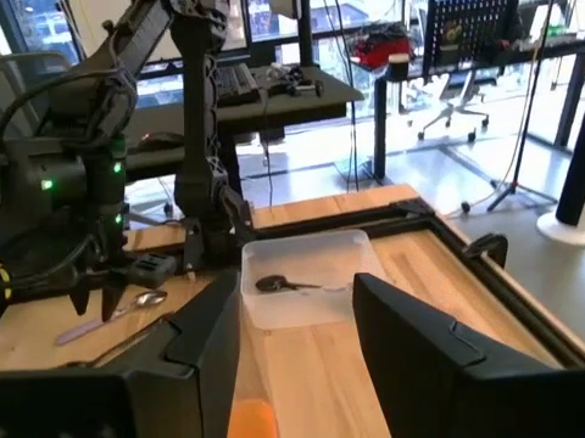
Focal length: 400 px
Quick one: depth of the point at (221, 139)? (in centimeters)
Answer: 100.5
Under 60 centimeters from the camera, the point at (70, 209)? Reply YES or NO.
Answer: YES.
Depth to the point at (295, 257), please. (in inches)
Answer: 24.5
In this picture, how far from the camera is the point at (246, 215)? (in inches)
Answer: 28.6
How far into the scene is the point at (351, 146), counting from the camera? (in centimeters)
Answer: 325.6
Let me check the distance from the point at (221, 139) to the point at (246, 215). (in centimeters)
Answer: 35.7
